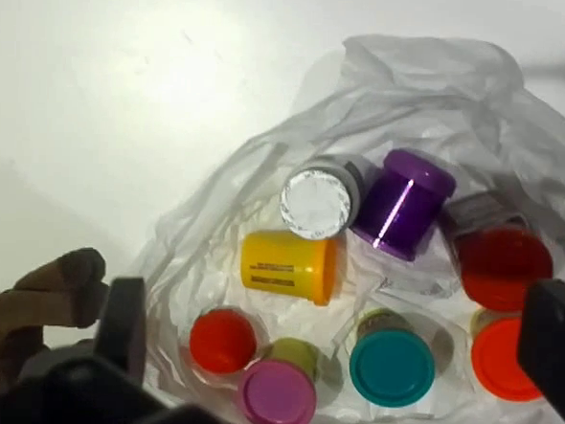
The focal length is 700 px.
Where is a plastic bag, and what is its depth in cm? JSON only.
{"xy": [432, 98], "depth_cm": 44.4}
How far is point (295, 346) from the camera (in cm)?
48.2
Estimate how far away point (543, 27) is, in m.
0.43
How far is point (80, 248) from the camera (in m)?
0.50
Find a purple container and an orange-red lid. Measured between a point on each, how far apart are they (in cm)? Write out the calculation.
Purple container: at (415, 186), depth ≈ 42.3 cm
Orange-red lid: at (504, 256), depth ≈ 35.5 cm
Gap across the image ≈ 4.4 cm
Depth gap = 42.3 - 35.5 = 6.8 cm
Straight-line distance = sqrt(gap across the image^2 + depth gap^2) = sqrt(4.4^2 + 6.8^2) = 8.1 cm
